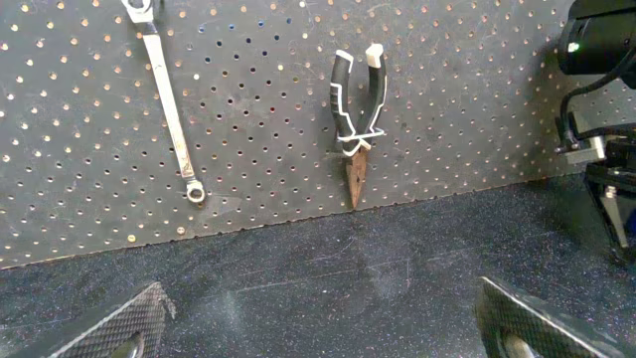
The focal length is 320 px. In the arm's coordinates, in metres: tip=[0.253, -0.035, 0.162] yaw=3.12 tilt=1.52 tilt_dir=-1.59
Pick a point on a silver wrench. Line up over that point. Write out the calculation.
Silver wrench: pixel (171, 103)
Spot straight below the gripper: below the image
Offset right in the image ≈ -0.142 m
Offset up in the image ≈ 0.212 m
Image right, in the arm's axes = (cos(yaw), sin(yaw)) = (cos(3.12), sin(3.12)) = (-1.000, 0.022)
Image up, in the arm's axes = (-sin(yaw), cos(yaw)) = (-0.022, -1.000)
Move = offset right × image right + offset up × image up = -0.142 × (-1.000, 0.022) + 0.212 × (-0.022, -1.000) = (0.137, -0.215) m
Goal = tip + move = (0.253, -0.035) + (0.137, -0.215) = (0.390, -0.250) m
Length of the move = √(0.137² + (-0.215)²) = 0.255 m
Lined up already (within 0.02 m)? 0.255 ≥ 0.02, so no
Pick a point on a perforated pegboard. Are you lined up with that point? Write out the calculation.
Perforated pegboard: pixel (477, 99)
Spot straight below the gripper: below the image
Offset right in the image ≈ 0.161 m
Offset up in the image ≈ 0.292 m
Image right, in the arm's axes = (cos(yaw), sin(yaw)) = (cos(3.12), sin(3.12)) = (-1.000, 0.022)
Image up, in the arm's axes = (-sin(yaw), cos(yaw)) = (-0.022, -1.000)
Move = offset right × image right + offset up × image up = 0.161 × (-1.000, 0.022) + 0.292 × (-0.022, -1.000) = (-0.167, -0.288) m
Goal = tip + move = (0.253, -0.035) + (-0.167, -0.288) = (0.086, -0.323) m
Length of the move = √((-0.167)² + (-0.288)²) = 0.333 m
Lined up (within 0.02 m)? 0.333 ≥ 0.02, so no
